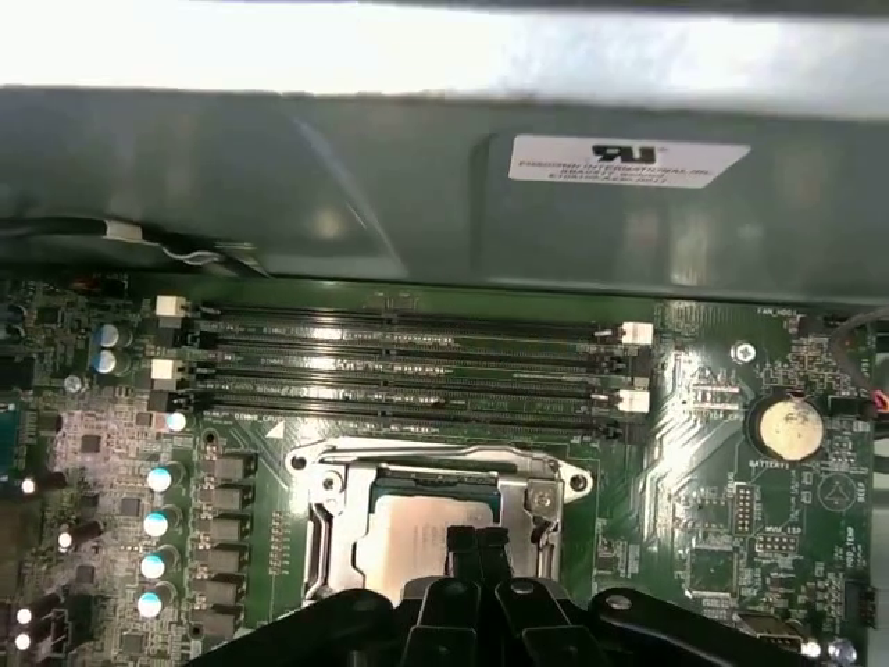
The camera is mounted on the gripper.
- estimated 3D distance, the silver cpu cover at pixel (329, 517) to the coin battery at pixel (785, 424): 150 millimeters.
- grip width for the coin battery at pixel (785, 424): 22 millimeters.
